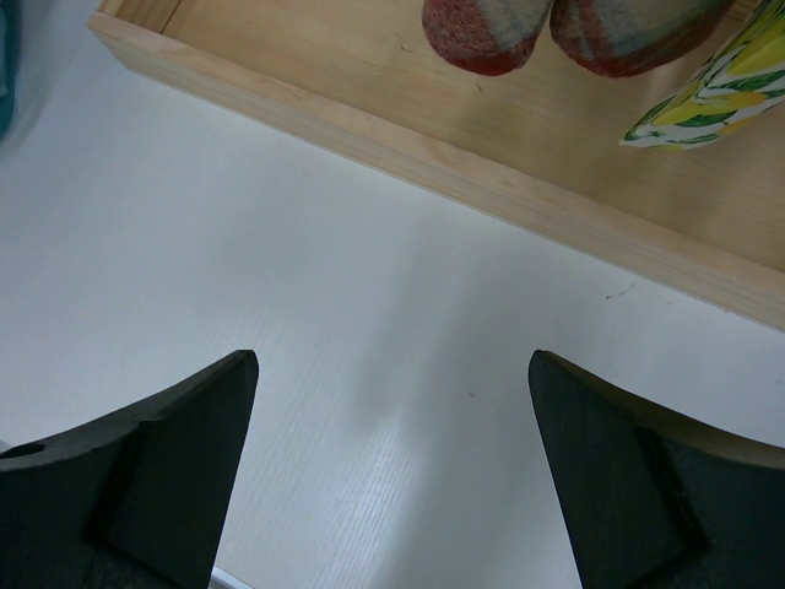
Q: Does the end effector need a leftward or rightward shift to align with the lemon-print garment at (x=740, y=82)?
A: right
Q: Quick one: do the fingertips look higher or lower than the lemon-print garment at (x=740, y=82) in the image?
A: lower
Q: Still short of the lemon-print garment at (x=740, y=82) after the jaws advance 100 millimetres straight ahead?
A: no
